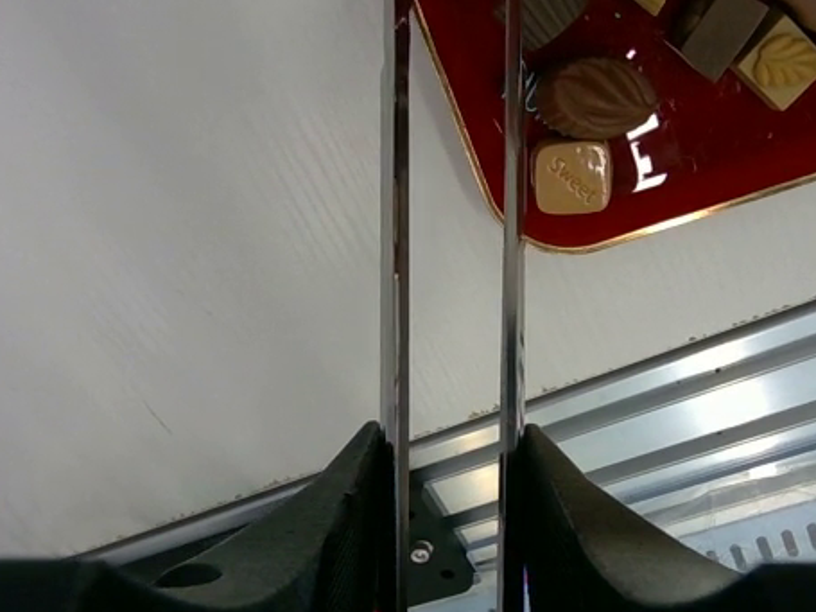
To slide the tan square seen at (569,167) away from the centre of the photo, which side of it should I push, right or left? Left
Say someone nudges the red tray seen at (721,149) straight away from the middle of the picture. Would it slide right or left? Right
